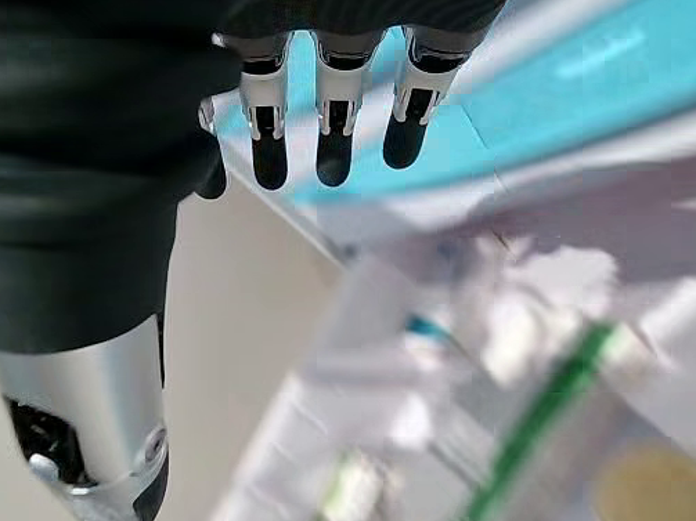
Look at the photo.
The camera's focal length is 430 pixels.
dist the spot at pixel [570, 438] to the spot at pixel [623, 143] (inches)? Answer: 5.5 inches
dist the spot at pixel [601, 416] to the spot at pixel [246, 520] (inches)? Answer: 8.3 inches
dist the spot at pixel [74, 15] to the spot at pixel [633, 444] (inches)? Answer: 10.2 inches
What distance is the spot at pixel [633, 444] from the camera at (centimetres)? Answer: 21.0 centimetres
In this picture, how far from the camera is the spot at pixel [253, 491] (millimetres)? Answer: 266 millimetres
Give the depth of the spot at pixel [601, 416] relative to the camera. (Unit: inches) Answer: 8.9 inches
